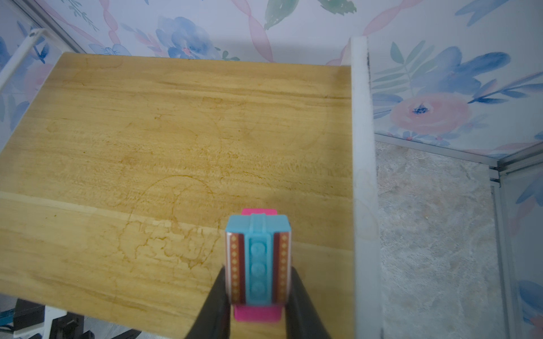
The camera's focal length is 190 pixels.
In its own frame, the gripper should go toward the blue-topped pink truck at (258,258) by 0 centimeters right and 3 centimeters up.
